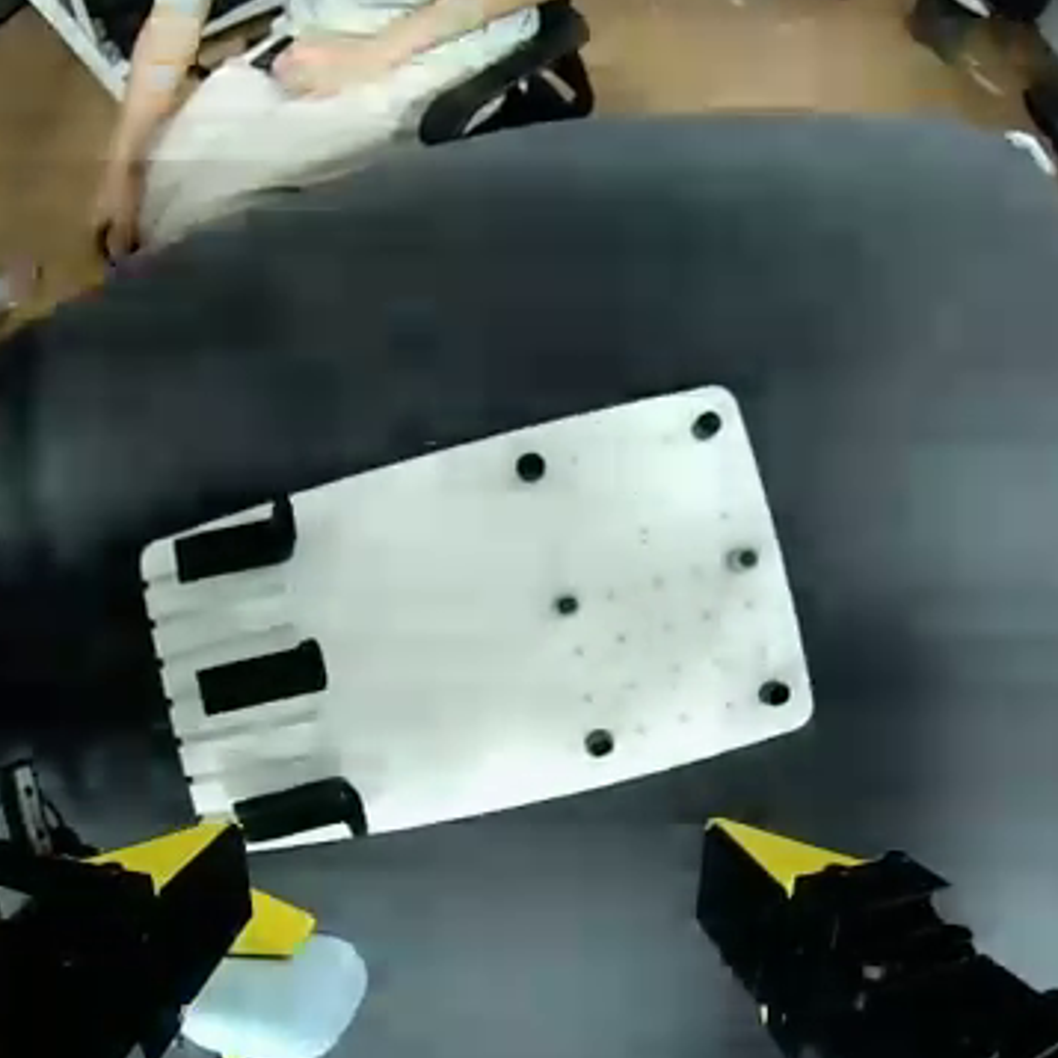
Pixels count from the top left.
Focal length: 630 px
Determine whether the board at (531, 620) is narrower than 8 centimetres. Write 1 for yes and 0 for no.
0
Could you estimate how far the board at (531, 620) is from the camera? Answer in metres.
0.267 metres.
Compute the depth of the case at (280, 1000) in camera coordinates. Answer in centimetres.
13.3 centimetres.
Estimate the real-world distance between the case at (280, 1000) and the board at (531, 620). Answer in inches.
7.1 inches.
